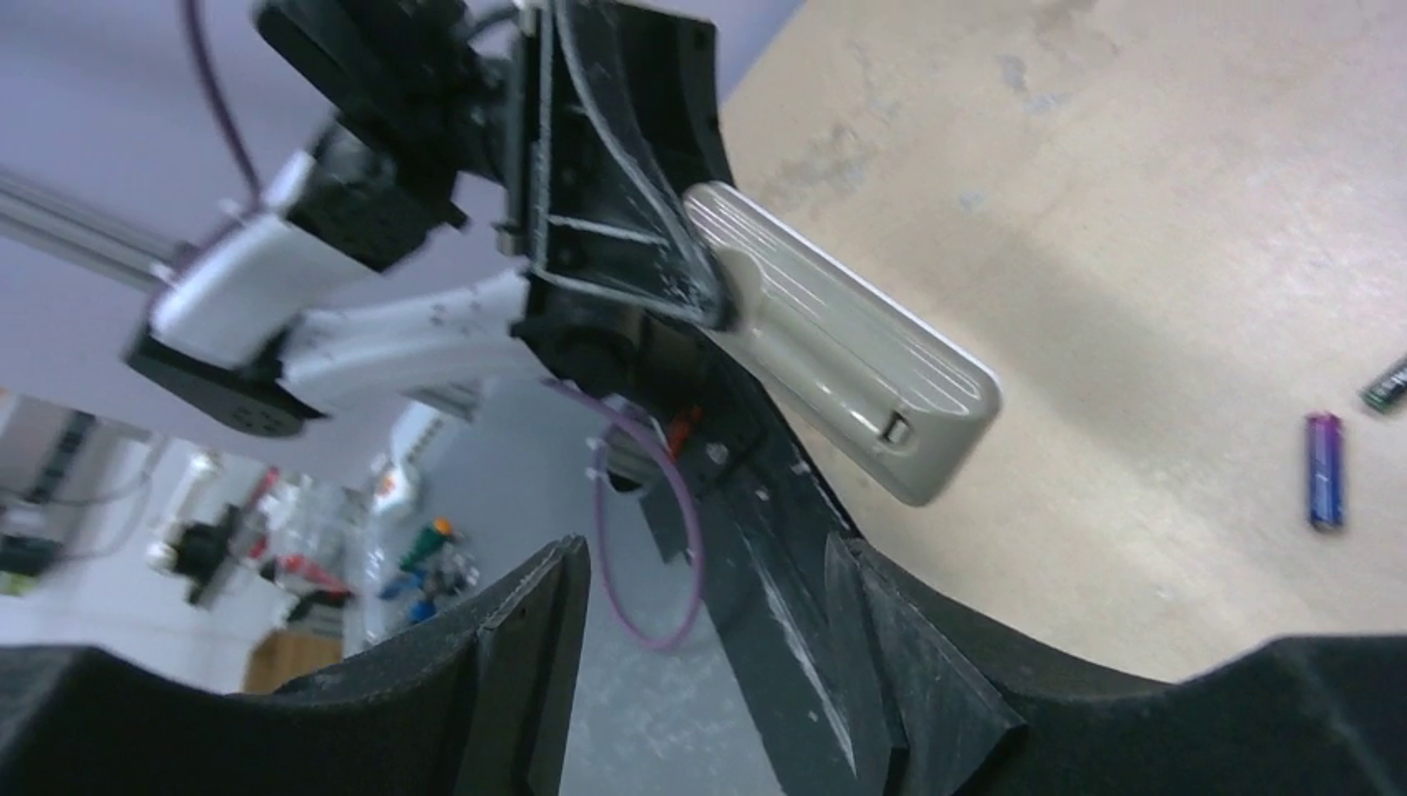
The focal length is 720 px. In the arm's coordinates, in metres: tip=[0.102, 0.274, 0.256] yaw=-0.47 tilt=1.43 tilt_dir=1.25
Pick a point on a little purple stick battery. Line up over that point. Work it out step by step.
Little purple stick battery: pixel (1321, 423)
Where the gripper would land: (1115, 691)
Gap right in the image ≈ 0.102 m
Gap up in the image ≈ 0.084 m
Image right, in the arm's axes = (cos(yaw), sin(yaw)) = (cos(-0.47), sin(-0.47)) = (0.892, -0.453)
Image up, in the arm's axes = (-sin(yaw), cos(yaw)) = (0.453, 0.892)
Move = gap right × image right + gap up × image up = 0.102 × (0.892, -0.453) + 0.084 × (0.453, 0.892) = (0.129, 0.029) m
New position = tip + move = (0.102, 0.274) + (0.129, 0.029) = (0.231, 0.303) m
Length of the move = √(0.129² + 0.029²) = 0.132 m
Lined up before moving (within 0.02 m)? 0.132 ≥ 0.02, so no
